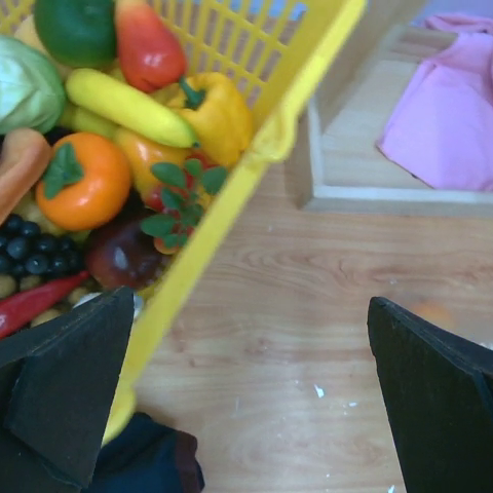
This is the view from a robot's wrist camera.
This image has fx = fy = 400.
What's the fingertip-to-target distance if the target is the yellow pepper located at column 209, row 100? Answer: Looks like 0.265 meters.
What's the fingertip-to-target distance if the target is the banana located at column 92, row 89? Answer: Looks like 0.292 meters.
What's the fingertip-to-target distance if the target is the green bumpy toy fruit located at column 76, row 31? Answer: Looks like 0.316 meters.
